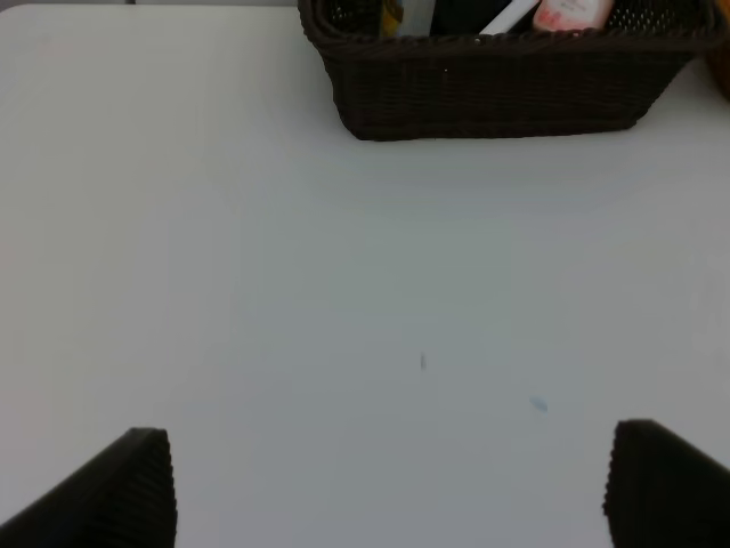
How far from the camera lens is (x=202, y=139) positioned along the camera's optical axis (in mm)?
517

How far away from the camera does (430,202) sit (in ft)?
1.608

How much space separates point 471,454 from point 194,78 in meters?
0.372

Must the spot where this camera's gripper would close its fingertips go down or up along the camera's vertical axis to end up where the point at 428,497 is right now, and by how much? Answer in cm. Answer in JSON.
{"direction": "down", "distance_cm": 8.4}

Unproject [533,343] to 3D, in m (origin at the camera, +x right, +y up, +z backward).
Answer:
(0.099, -0.040, -0.422)

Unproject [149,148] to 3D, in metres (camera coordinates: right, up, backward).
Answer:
(-0.161, 0.094, -0.508)

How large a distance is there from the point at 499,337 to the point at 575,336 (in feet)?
0.154

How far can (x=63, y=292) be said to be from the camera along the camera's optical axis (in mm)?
427

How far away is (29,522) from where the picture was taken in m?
0.089

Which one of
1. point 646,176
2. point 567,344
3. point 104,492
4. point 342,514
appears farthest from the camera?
point 646,176

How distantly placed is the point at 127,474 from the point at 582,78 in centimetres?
42.3

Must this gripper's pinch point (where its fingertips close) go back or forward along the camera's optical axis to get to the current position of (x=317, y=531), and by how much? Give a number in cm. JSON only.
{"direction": "forward", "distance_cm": 22.4}

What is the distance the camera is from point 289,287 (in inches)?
17.28

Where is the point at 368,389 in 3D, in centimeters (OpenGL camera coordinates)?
(-0.1, -6.4, -39.7)

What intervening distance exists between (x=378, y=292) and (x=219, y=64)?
10.33 inches

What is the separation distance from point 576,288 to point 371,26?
272 mm

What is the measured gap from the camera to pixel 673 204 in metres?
0.496

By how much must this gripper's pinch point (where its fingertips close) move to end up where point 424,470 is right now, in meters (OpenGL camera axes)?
(0.025, -0.073, -0.246)

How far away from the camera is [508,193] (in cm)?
49.9

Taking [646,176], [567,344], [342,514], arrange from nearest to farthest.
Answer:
[342,514], [567,344], [646,176]

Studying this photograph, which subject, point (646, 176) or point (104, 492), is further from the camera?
point (646, 176)

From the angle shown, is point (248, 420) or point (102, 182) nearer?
point (248, 420)

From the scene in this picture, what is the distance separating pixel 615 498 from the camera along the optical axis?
12.0 centimetres

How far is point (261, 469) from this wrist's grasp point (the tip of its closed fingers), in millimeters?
260

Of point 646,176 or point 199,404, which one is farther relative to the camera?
point 646,176

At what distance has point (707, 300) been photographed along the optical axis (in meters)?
0.445

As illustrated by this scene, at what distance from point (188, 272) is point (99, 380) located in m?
0.087
